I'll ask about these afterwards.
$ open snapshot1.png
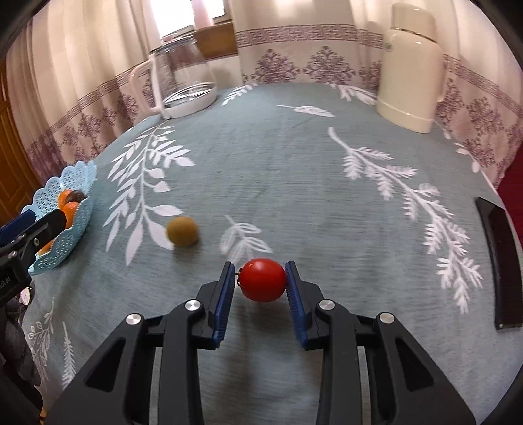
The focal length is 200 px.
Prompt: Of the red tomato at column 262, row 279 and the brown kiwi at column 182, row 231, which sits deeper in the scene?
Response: brown kiwi

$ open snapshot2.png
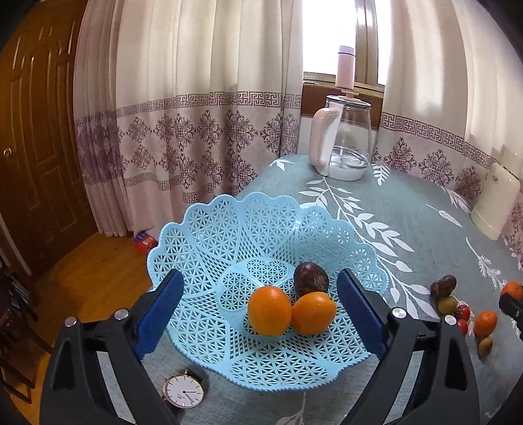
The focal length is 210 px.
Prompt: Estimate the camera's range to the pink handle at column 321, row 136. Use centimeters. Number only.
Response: 38.5

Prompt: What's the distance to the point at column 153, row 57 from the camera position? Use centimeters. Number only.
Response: 61.5

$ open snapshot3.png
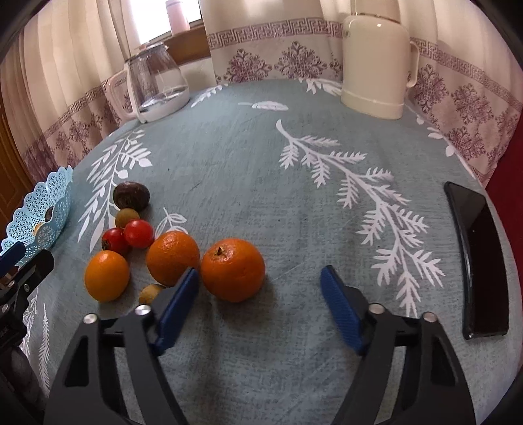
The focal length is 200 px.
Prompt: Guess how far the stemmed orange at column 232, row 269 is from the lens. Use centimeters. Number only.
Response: 10.7

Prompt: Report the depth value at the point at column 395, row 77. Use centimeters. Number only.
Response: 21.2

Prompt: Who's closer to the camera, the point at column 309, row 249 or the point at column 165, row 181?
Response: point at column 309, row 249

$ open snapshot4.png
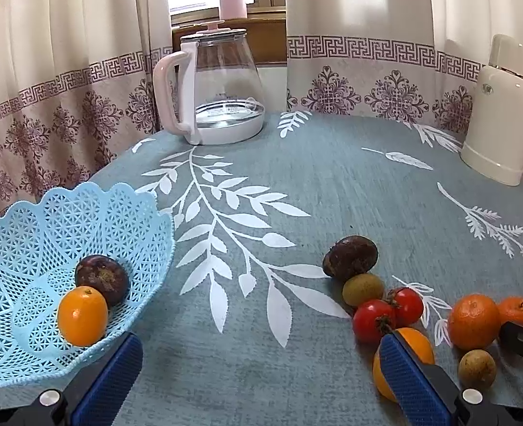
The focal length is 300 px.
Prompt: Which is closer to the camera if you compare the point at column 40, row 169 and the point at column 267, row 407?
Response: point at column 267, row 407

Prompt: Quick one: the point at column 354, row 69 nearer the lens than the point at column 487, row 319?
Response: nope

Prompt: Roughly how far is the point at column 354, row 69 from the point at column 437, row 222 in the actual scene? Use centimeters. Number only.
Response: 45.0

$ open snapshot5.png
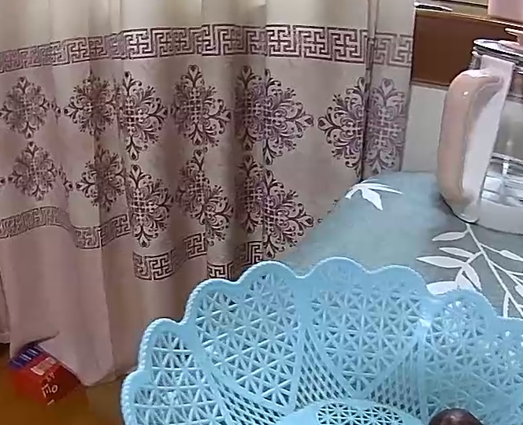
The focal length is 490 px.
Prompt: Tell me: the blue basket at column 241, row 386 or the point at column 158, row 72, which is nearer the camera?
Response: blue basket at column 241, row 386

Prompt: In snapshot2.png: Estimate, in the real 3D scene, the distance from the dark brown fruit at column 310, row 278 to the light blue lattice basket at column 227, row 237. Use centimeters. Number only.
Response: 10.7

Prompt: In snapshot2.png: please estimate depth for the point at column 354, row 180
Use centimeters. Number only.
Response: 45.2

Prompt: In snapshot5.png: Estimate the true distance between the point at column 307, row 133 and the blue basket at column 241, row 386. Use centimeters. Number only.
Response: 54.1

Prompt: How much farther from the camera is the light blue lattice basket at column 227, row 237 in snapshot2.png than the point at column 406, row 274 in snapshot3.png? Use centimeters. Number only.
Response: 12.6

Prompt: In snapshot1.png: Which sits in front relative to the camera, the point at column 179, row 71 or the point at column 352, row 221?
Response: point at column 352, row 221

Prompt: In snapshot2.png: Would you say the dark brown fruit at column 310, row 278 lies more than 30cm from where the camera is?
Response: nope

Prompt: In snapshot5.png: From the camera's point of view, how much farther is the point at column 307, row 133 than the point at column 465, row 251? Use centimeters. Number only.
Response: 31.7

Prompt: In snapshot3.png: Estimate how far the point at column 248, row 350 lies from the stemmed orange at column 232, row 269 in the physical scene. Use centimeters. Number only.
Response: 5.2

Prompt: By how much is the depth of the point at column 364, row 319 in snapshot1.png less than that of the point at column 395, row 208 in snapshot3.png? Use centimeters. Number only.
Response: 7.9

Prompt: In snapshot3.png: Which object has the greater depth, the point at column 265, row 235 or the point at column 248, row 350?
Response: point at column 265, row 235

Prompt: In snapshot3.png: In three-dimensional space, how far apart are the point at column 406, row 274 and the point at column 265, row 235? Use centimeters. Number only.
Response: 11.2

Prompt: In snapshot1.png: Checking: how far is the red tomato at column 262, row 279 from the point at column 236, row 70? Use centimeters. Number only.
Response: 63.9

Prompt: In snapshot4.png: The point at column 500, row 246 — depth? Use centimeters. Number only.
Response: 24.1

